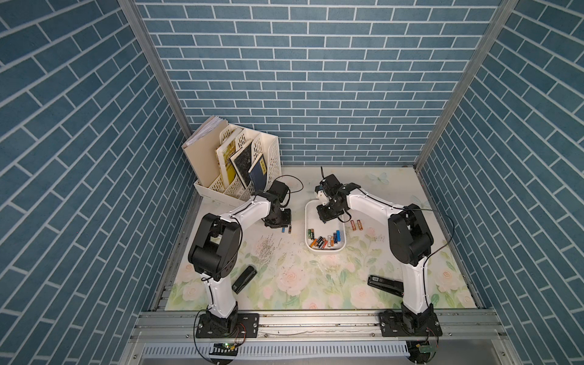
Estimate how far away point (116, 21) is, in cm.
69.2
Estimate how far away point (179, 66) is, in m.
0.861
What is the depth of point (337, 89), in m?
0.934
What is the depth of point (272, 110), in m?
1.015
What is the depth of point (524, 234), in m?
0.673
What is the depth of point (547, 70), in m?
0.612
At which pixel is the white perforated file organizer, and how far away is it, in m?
(248, 158), 1.019 m
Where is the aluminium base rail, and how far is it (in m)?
(148, 326), 0.760 m
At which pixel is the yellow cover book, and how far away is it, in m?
(227, 170), 0.996 m
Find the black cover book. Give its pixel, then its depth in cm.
(241, 160), 99.3 cm
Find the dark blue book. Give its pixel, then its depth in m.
(259, 172), 1.042 m
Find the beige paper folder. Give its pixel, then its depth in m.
(200, 147), 0.906 m
